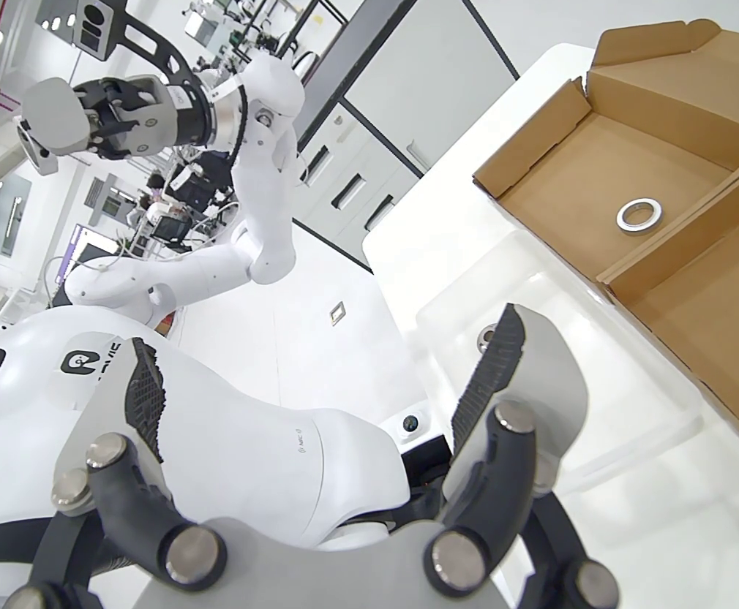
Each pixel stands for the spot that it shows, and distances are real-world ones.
The Euclidean distance from point 368,397 to point 562,181 measures 136 cm.
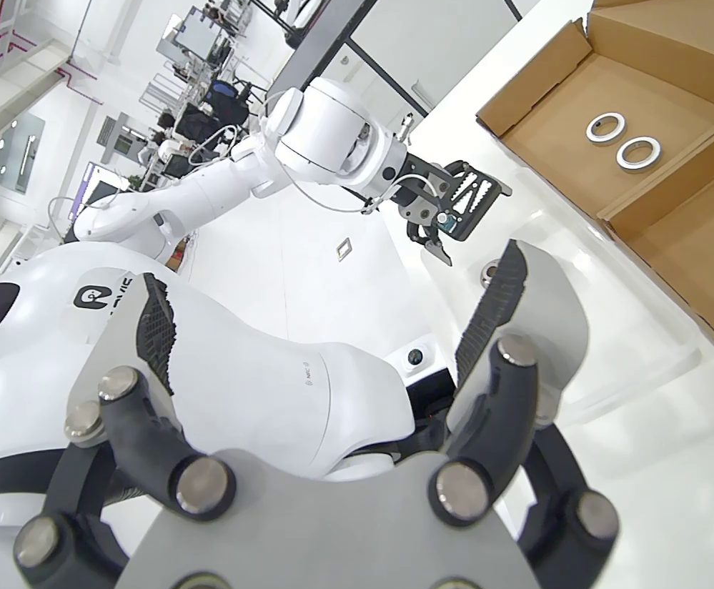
The Euclidean distance from point 669,47 to point 129,258 measures 75 cm.
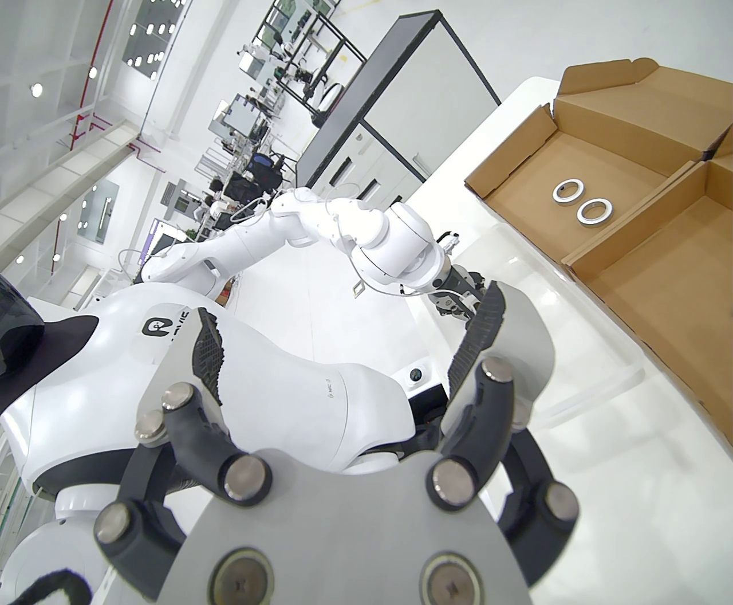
The Euclidean distance from point 216,267 to point 428,173 measures 84 cm.
